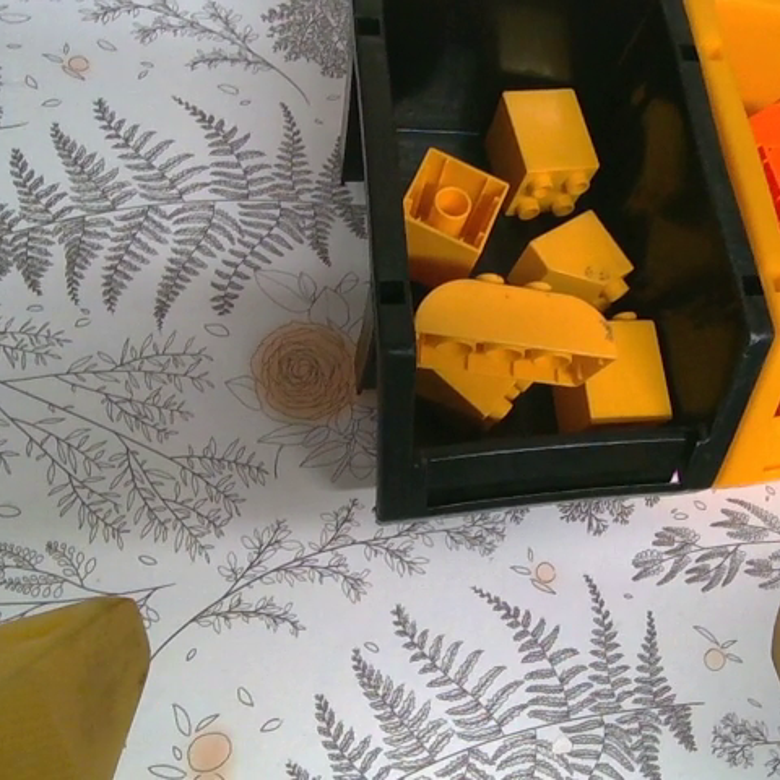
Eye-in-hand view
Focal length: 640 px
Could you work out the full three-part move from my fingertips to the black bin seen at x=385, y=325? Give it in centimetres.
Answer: Left by 1.8 centimetres / up by 1.5 centimetres / forward by 8.7 centimetres
